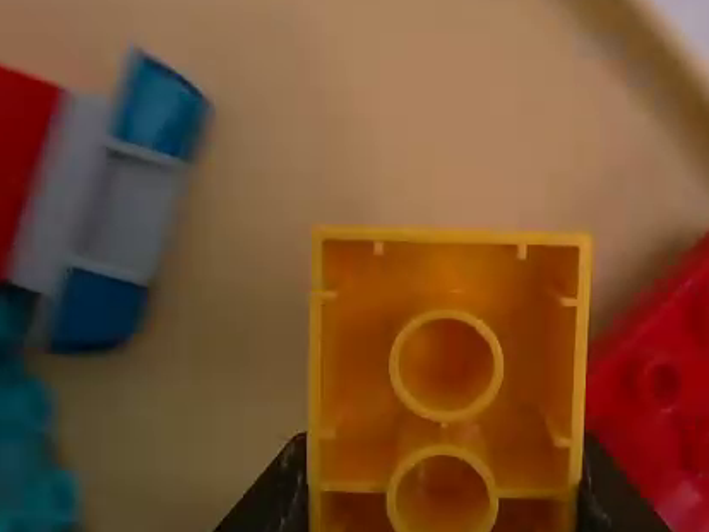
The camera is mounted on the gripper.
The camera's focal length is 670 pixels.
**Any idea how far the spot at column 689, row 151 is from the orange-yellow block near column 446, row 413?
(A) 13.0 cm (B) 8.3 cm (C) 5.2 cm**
B

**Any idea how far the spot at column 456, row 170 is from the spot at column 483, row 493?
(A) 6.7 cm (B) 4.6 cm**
A

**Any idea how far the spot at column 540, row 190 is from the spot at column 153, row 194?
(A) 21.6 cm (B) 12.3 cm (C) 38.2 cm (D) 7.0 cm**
D

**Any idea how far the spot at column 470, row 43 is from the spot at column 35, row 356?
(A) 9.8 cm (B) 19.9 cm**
A

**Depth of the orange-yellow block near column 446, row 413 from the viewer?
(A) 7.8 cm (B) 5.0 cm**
A

